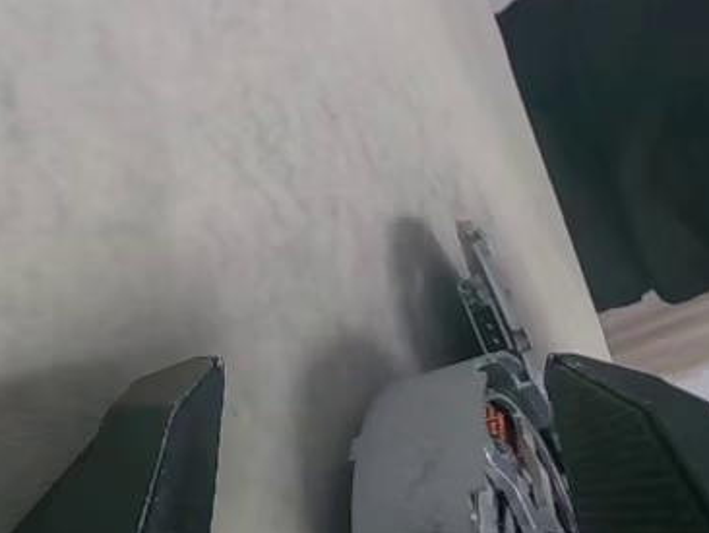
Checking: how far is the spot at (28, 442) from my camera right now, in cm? I'd say 7.9 cm.
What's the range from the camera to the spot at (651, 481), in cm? It's 7.4 cm away.
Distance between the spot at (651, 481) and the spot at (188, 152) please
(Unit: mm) That's roughly 90 mm.
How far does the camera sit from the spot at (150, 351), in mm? The camera is 103 mm from the spot at (150, 351).
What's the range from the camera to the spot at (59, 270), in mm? About 94 mm from the camera.
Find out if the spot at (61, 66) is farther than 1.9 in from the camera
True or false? True.
